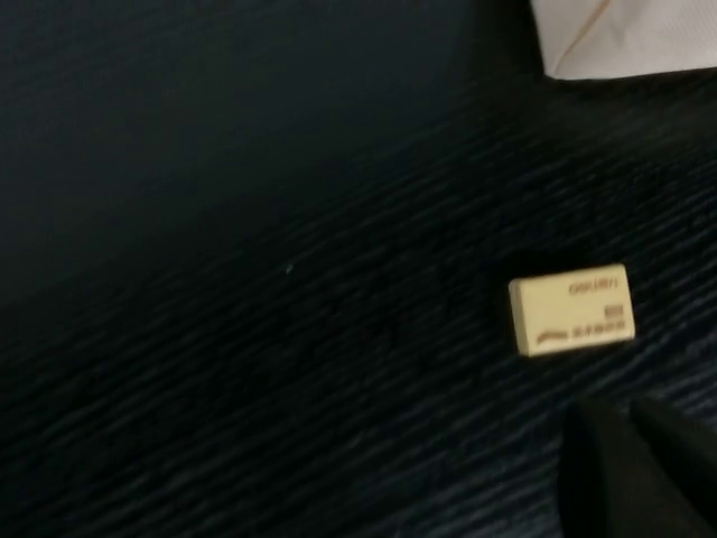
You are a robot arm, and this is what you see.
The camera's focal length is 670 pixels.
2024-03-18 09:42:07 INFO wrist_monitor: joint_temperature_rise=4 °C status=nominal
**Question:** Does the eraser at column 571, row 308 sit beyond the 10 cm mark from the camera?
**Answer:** Yes.

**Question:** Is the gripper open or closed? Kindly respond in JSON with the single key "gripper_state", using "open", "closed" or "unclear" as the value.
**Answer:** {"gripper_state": "unclear"}

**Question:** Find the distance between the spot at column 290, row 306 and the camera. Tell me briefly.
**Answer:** The distance between the lens and the spot at column 290, row 306 is 21 cm.

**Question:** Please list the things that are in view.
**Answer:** Pale printed block, whitish object, dark surface, blurred dark shape

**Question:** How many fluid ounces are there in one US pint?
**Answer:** 16 US fluid ounces

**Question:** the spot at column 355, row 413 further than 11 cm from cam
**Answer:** Yes.

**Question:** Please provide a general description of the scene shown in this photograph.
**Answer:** The photograph shows a dark, dimly lit surface with a grained texture. A small, pale yellow block with printed markings rests on the right side, and part of a whitish object is visible in the upper right corner. A blurred dark shape appears at the lower right edge.

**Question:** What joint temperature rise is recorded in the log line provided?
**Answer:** The recorded joint temperature rise is 4 °C.

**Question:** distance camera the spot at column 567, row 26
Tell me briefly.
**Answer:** The distance from the camera to the spot at column 567, row 26 is 20 cm.

